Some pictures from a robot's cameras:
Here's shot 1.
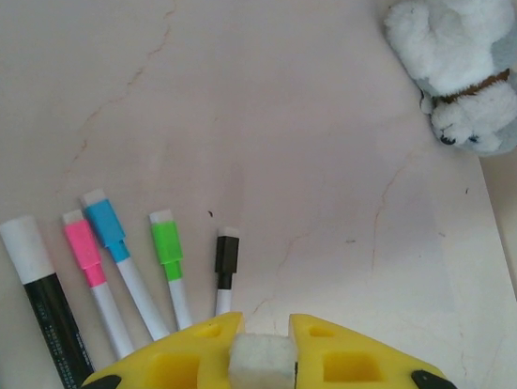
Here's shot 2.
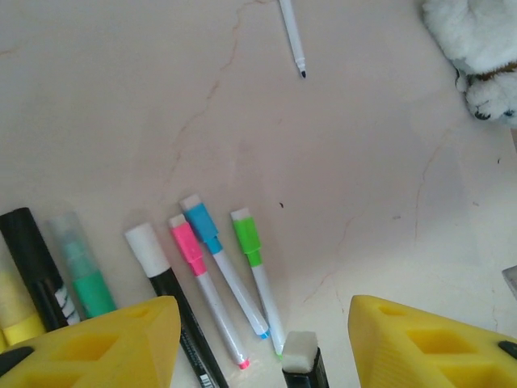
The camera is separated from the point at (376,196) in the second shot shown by 12 in.
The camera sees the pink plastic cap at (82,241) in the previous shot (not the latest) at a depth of 8 in.
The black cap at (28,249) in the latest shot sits 6 in from the camera.
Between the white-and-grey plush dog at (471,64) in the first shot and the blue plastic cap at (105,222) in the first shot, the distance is 17 in.
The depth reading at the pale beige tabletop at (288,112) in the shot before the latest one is 13 in.
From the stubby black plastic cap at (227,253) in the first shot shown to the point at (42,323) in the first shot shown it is 4 in.
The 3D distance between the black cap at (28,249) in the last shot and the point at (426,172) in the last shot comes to 15 in.
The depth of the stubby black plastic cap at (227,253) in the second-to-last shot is 10 in.
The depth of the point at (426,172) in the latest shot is 15 in.
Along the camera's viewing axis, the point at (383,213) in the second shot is 13 in out.
